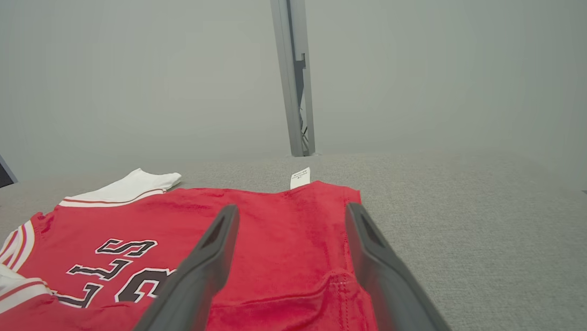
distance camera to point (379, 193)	0.314 m
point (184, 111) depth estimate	0.729 m
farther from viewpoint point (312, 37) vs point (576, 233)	point (312, 37)
